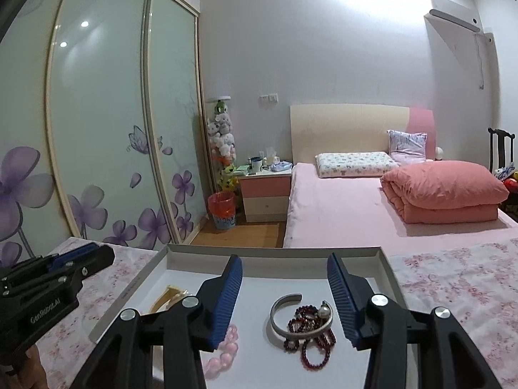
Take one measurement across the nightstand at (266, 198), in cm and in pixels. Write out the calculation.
True size ≈ 45.8 cm
Endpoints: (265, 170), (267, 221)
Size in pixels = √((267 − 265)² + (221 − 170)²) = 51 px
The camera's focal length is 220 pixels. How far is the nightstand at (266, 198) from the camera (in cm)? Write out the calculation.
Depth = focal length × true size ÷ size in pixels = 220 × 45.8 ÷ 51 = 197.6 cm
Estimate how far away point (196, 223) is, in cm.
190.0
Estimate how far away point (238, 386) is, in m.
0.142
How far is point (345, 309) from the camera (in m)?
0.082
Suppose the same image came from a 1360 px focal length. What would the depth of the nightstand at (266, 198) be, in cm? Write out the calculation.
Depth = focal length × true size ÷ size in pixels = 1360 × 45.8 ÷ 51 = 1221.3 cm
